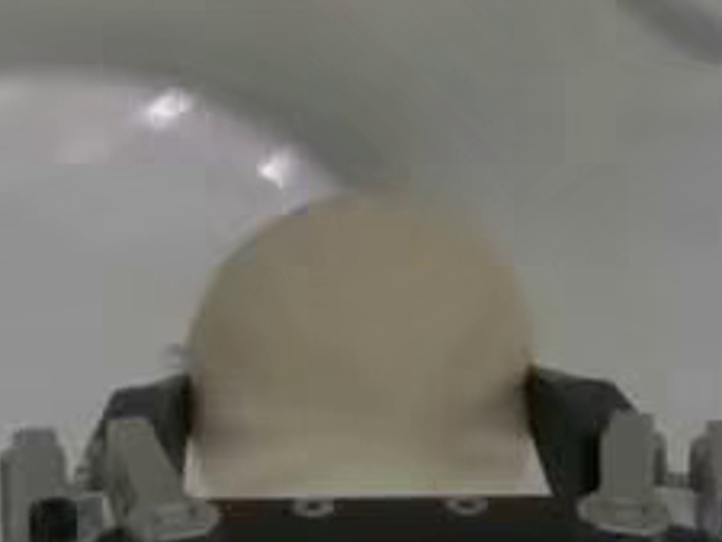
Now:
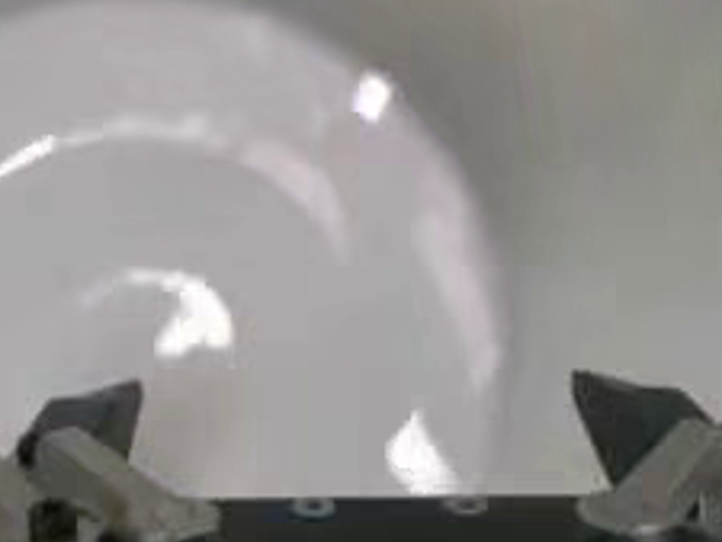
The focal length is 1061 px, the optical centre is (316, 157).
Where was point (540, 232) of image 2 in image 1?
[440, 216]
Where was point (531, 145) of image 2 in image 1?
[403, 130]
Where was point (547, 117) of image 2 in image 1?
[411, 95]
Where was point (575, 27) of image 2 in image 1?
out of view
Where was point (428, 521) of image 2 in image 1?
on the gripper
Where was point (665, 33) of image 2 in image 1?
out of view
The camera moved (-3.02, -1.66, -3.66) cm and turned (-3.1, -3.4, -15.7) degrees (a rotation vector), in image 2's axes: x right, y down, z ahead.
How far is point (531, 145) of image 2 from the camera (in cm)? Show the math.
In image 1: (403, 130)
Lens distortion: small
Without the rotation = (403, 130) rotated by (3.1, 3.4, 15.7) degrees = (478, 106)
Parallax in x = 478 - 531 = -53 px
Pixels from centre = 478 - 316 = 162 px
Depth = (focal length · move right - pixels from centre · move ahead) / parallax = (1061 · (-3.02) - 162 · (-3.66)) / (-53) = (-3204.22 - (-592.92)) / (-53) = -2611.3 / (-53) = 49.3 cm
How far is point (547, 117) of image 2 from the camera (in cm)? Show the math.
In image 1: (411, 95)
Lens distortion: small
Without the rotation = (411, 95) rotated by (3.1, 3.4, 15.7) degrees = (496, 74)
Parallax in x = 496 - 547 = -51 px
Pixels from centre = 496 - 316 = 180 px
Depth = (focal length · move right - pixels from centre · move ahead) / parallax = (1061 · (-3.02) - 180 · (-3.66)) / (-51) = (-3204.22 - (-658.8)) / (-51) = -2545.42 / (-51) = 49.9 cm
